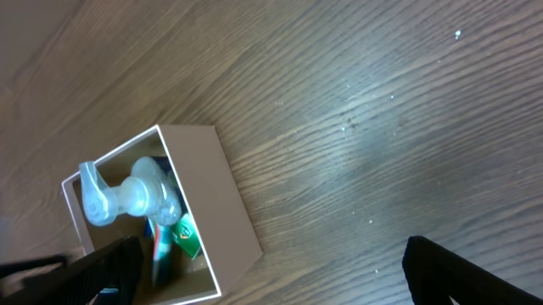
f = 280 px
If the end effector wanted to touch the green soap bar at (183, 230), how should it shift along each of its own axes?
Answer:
11.7 centimetres left / 18.0 centimetres down / 22.1 centimetres forward
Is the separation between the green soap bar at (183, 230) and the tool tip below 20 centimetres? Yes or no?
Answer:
no
